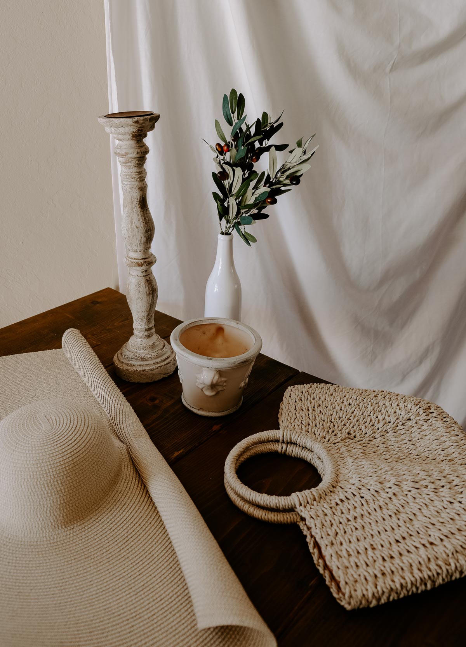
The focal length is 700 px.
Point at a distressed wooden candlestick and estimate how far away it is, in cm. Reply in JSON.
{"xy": [138, 251], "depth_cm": 105.9}
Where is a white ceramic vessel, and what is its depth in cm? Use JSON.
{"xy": [214, 371], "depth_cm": 94.0}
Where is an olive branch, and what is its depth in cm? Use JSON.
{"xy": [242, 173], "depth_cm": 104.6}
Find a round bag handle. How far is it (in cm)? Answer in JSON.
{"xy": [274, 502], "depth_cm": 84.2}
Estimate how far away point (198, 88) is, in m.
1.402
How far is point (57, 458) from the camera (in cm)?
79.5
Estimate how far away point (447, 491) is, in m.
0.817
